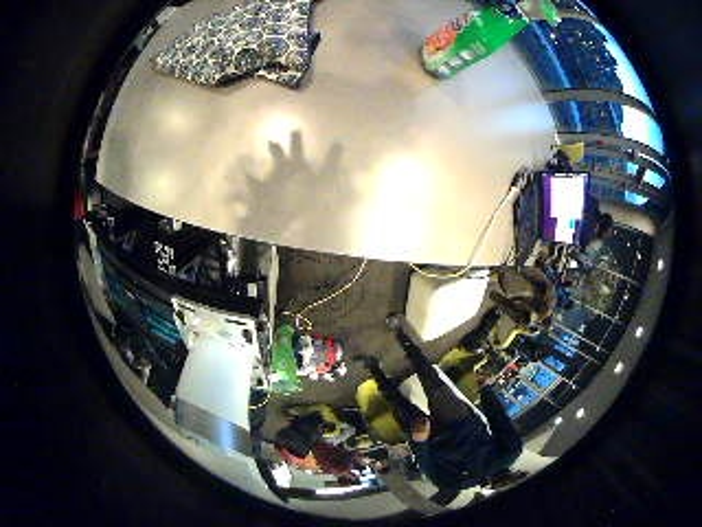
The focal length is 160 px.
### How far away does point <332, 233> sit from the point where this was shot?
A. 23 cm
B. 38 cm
A

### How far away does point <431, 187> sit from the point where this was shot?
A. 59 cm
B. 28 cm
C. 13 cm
B

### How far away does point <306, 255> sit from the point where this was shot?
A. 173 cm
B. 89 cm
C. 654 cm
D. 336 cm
B

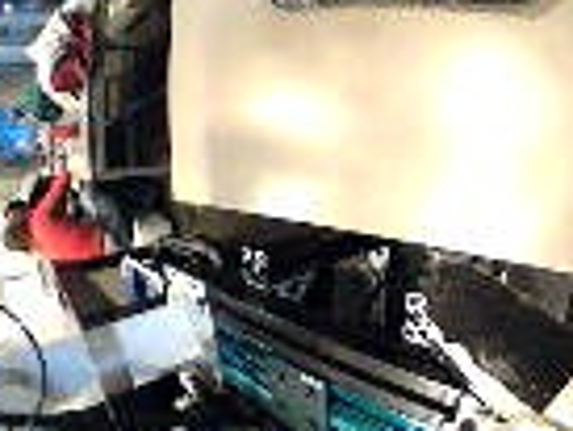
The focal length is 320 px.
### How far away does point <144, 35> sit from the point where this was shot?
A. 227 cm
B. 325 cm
A

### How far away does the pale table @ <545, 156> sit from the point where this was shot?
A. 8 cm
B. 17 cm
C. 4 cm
B

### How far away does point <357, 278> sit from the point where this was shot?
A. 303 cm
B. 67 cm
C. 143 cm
B

